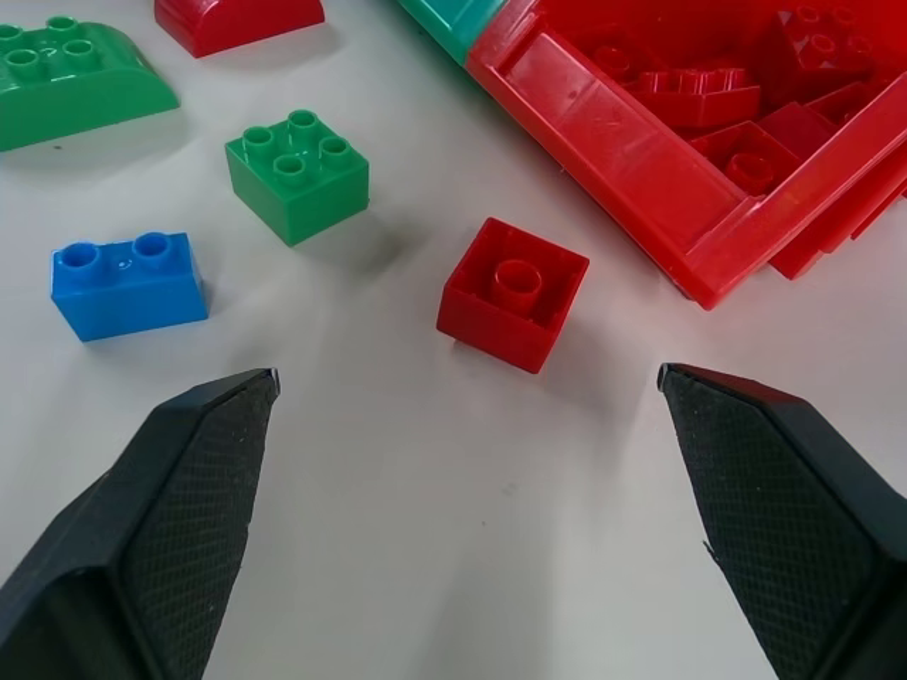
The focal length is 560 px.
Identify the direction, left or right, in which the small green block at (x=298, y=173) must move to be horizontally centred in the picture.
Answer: right
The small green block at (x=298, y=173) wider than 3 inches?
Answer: no
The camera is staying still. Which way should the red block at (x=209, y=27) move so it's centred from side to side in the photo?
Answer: right
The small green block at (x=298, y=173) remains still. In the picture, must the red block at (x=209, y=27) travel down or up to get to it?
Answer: down
